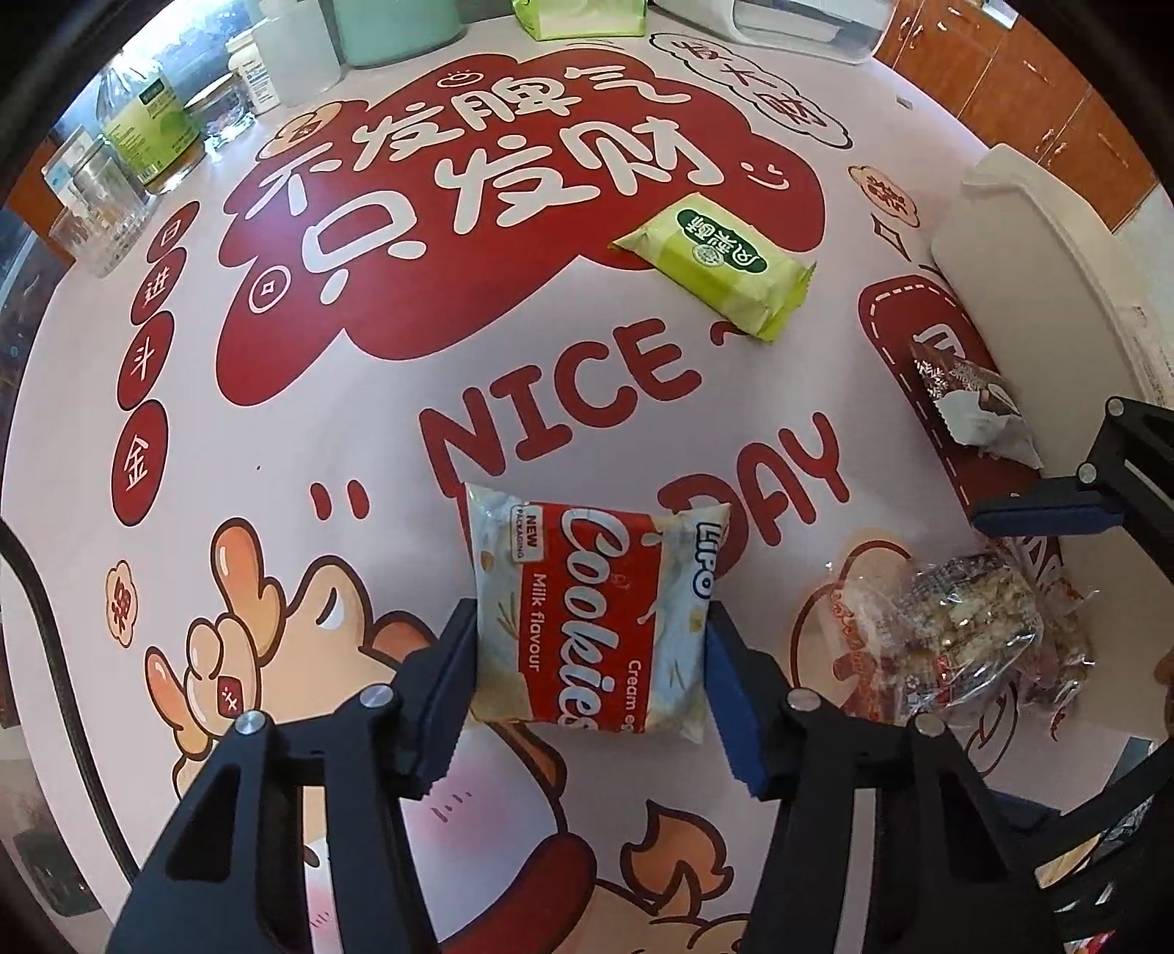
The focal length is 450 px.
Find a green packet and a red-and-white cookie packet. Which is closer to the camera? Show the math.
Green packet: at (698, 243), depth ≈ 14.2 cm
Red-and-white cookie packet: at (593, 604), depth ≈ 11.0 cm
Comparison: 11.0 < 14.2
Closer: red-and-white cookie packet
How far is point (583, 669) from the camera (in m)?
0.108
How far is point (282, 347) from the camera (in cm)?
14.8
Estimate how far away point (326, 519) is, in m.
0.132
